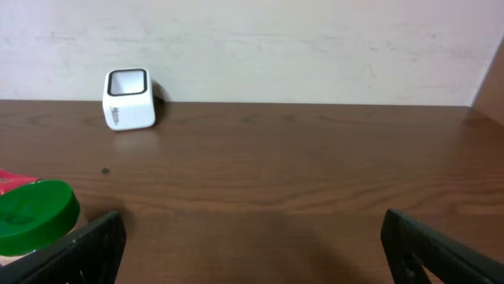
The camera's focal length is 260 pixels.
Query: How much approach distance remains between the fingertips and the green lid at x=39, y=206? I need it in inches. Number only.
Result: 3.8
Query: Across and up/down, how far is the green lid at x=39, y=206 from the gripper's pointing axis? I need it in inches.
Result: left 6.9, down 2.6
